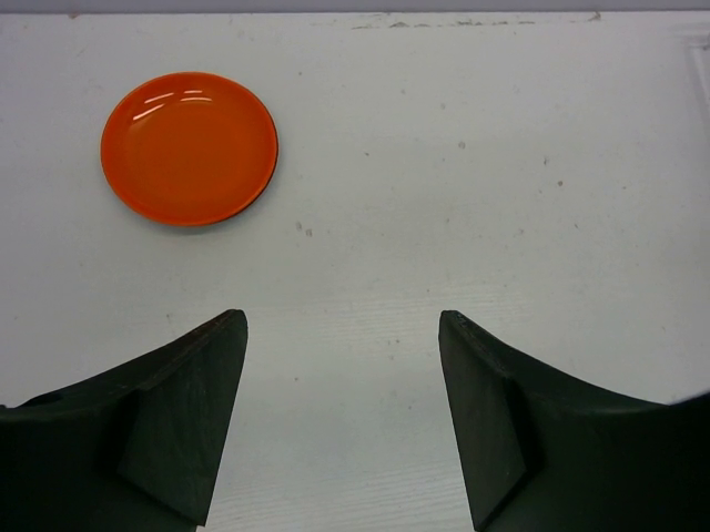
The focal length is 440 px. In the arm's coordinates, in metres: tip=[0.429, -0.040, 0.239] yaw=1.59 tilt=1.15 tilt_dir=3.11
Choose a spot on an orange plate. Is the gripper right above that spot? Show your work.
Orange plate: at (189, 147)
Spot straight below the gripper: (323, 360)
Gap right in the picture: about -0.126 m
Gap up in the picture: about 0.189 m
Picture right, in the arm's axes = (cos(yaw), sin(yaw)) = (cos(1.59), sin(1.59)) = (-0.019, 1.000)
Picture up, in the arm's axes = (-sin(yaw), cos(yaw)) = (-1.000, -0.019)
Move = gap right * picture right + gap up * picture up = -0.126 * (-0.019, 1.000) + 0.189 * (-1.000, -0.019) = (-0.187, -0.130) m
New position = tip + move = (0.429, -0.040) + (-0.187, -0.130) = (0.242, -0.170) m
Length of the move = sqrt((-0.187)^2 + (-0.130)^2) = 0.228 m
Lined up (within 0.02 m)? 0.228 >= 0.02, so no
